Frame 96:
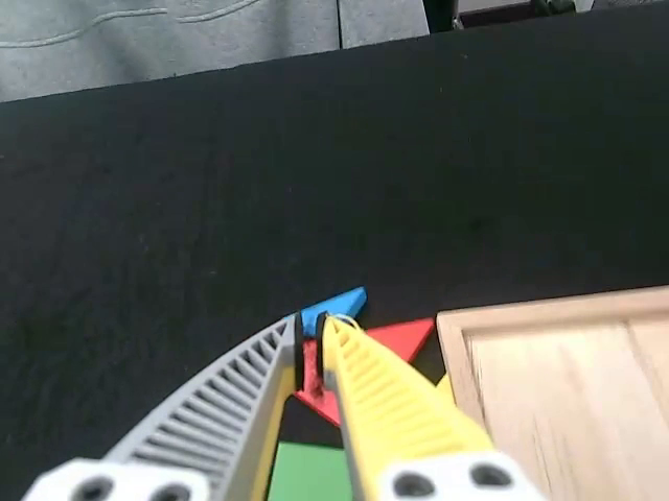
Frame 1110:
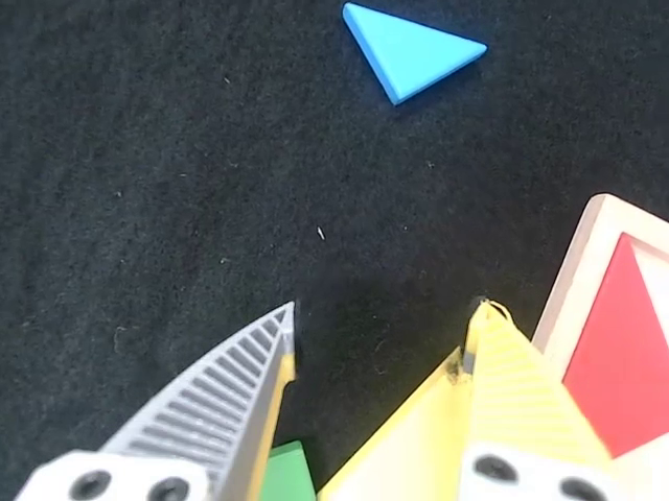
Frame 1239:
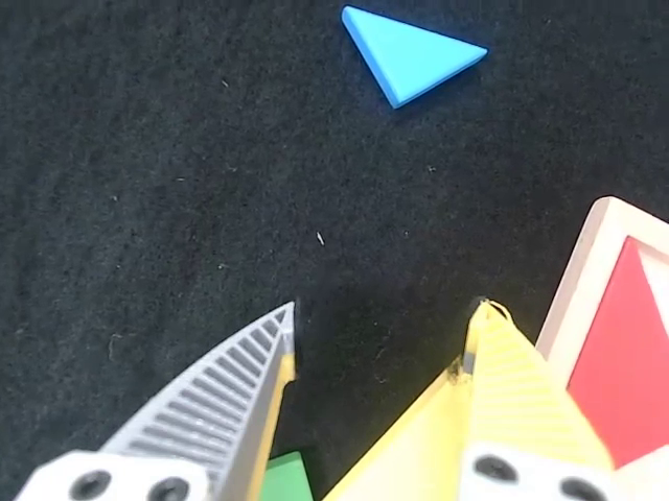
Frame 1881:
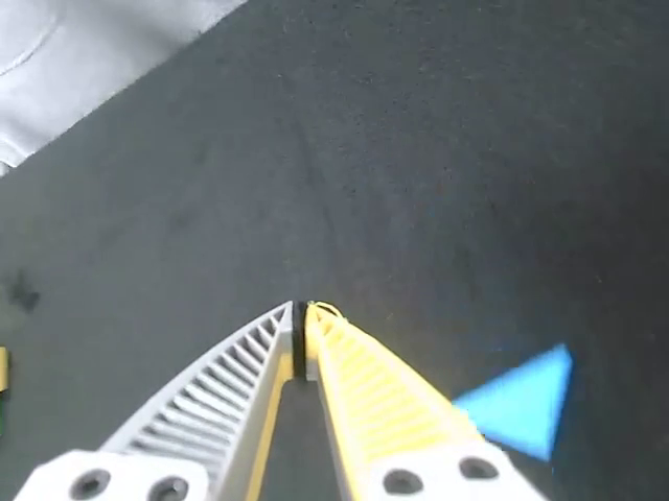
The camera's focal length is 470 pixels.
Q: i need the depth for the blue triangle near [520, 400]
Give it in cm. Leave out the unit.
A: 15.9
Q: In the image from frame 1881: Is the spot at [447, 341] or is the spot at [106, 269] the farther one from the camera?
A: spot at [106, 269]
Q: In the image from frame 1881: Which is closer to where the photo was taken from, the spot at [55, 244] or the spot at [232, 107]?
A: spot at [232, 107]
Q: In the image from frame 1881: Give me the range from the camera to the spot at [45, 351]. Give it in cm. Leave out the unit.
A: 29.9
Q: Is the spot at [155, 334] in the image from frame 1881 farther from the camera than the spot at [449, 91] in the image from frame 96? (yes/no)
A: no
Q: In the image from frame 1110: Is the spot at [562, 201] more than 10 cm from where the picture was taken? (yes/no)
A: yes
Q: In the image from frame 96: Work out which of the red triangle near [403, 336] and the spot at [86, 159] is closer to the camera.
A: red triangle near [403, 336]
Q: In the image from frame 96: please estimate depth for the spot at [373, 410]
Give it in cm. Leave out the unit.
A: 9.3
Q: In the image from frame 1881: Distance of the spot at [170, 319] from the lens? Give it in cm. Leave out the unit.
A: 25.3
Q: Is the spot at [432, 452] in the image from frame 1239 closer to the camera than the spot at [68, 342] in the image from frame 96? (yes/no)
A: yes
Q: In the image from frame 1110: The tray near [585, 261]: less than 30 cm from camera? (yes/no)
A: yes
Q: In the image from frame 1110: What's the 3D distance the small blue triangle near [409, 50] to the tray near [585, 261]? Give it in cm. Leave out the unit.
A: 8.7
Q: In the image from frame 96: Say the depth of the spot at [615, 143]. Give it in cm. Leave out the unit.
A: 28.7
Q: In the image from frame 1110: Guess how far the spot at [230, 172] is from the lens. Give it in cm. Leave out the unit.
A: 14.8
